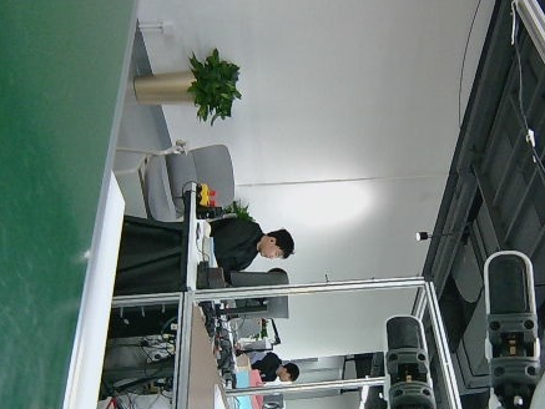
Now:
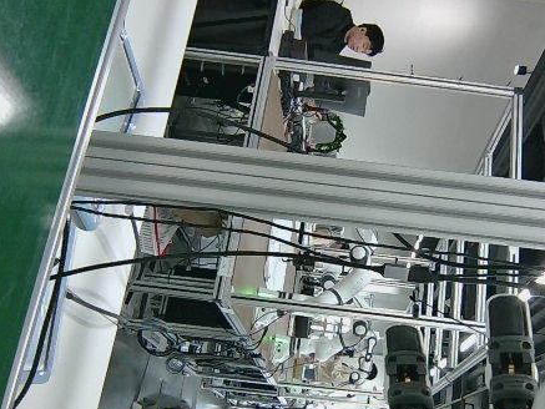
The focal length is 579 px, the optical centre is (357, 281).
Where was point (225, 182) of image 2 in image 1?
out of view
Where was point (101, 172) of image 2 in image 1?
out of view
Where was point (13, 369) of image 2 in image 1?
out of view
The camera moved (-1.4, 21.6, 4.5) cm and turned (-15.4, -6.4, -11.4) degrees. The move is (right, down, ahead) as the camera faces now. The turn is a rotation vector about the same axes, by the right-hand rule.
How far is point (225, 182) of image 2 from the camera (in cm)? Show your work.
Match in image 1: out of view, so can't triangulate
Depth ≈ 53.1 cm
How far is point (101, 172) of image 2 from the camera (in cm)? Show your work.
Match in image 1: out of view, so can't triangulate
Depth ≈ 53.3 cm
